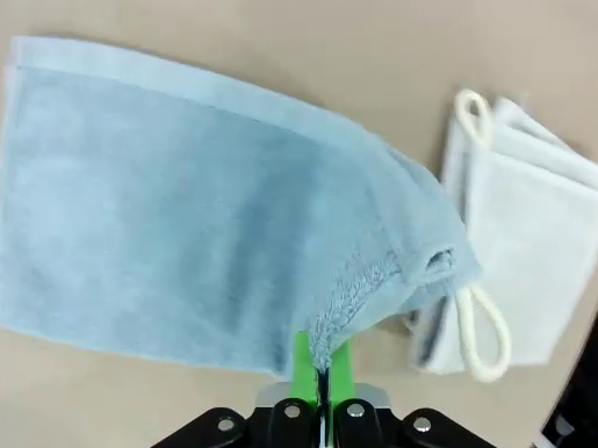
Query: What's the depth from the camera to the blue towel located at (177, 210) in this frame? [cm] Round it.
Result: 23 centimeters.
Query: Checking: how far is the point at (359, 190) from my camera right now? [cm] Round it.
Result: 24 centimeters.
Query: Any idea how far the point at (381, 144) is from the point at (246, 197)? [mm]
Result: 85 millimeters.
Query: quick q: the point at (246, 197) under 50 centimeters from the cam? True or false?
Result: True.
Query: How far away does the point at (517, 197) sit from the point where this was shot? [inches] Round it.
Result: 10 inches.
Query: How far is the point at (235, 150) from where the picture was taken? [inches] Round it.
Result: 9 inches.
